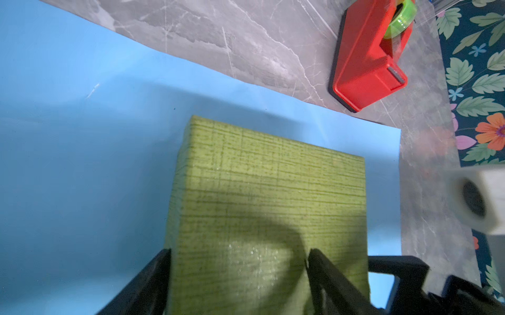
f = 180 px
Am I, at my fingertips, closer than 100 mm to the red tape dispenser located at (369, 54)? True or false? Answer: False.
